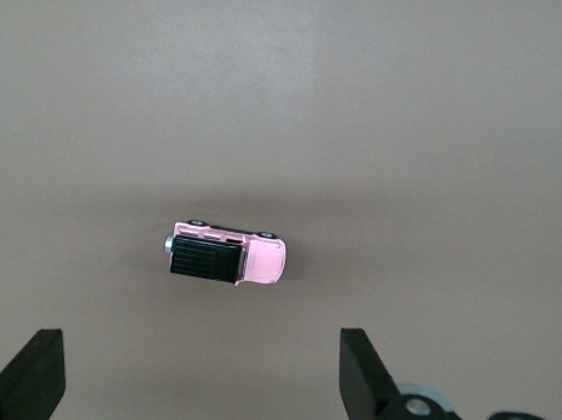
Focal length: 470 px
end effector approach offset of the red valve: red valve not visible
